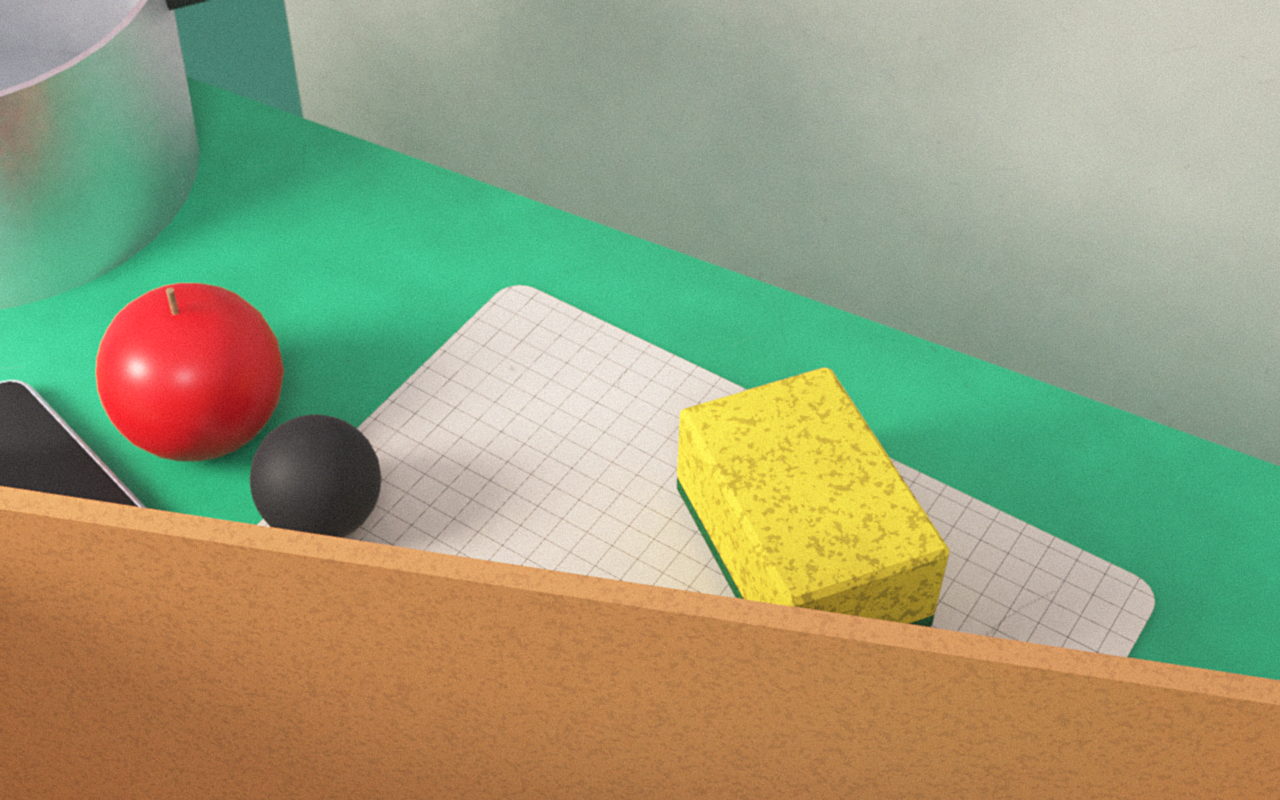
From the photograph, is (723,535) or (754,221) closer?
(723,535)

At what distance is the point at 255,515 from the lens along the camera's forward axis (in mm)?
591

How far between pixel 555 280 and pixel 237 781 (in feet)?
0.909

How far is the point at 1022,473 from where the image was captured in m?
0.609

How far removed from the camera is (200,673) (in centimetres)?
41.0

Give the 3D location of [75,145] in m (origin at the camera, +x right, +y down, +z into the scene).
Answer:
(-0.203, -0.092, 0.625)

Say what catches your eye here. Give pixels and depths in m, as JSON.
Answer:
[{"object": "ball", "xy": [315, 477], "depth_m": 0.552}]

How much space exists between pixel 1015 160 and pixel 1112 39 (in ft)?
0.316

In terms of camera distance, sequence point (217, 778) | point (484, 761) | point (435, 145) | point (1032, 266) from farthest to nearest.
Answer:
point (435, 145) → point (1032, 266) → point (217, 778) → point (484, 761)

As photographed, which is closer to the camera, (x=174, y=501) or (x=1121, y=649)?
(x=1121, y=649)

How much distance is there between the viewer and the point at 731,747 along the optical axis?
393mm

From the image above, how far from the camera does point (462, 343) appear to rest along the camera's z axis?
25.45 inches

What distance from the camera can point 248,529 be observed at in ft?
1.220

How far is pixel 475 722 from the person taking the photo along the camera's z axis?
1.328 feet

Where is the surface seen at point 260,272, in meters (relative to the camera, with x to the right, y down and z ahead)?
(-0.147, -0.049, 0.673)

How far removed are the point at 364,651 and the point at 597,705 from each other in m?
0.054

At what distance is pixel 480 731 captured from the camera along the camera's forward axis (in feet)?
1.336

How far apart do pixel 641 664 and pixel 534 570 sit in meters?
0.032
